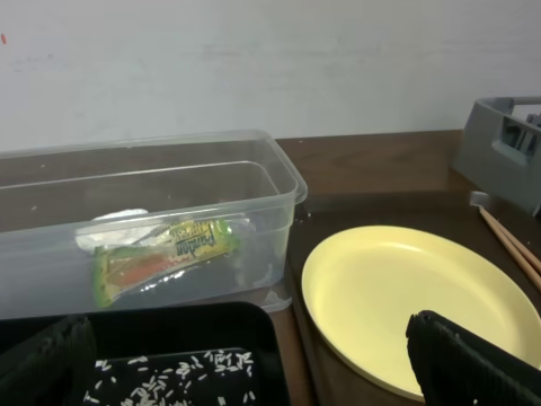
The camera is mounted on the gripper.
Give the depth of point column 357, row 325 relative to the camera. About 29.8 centimetres.
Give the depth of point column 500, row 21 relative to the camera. About 61.9 centimetres.
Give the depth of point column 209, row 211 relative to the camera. About 24.9 centimetres.
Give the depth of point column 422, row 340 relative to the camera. About 9.2 centimetres.
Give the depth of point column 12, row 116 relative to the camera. About 51.2 centimetres.
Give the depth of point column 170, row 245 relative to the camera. About 25.7 centimetres.
